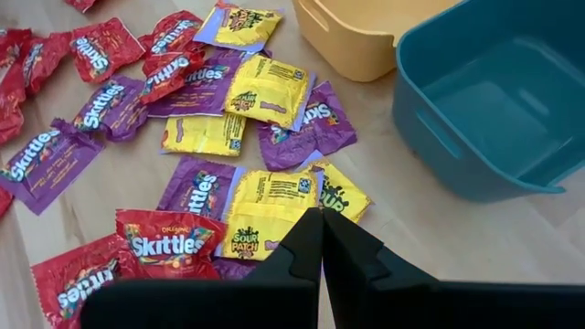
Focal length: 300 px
If the purple packet at pixel (46,167) drifted to the left in the image and the red packet at pixel (174,238) didn't move, would the two get closer horizontally?
no
In a mirrored copy of this image, which would be further left, the purple packet at pixel (46,167) or the red packet at pixel (174,238)?
the red packet
A stop to keep the yellow packet at pixel (199,133) from being shoved away by the gripper should go on which side of the yellow packet at pixel (199,133), left or right, in the camera's view?
left
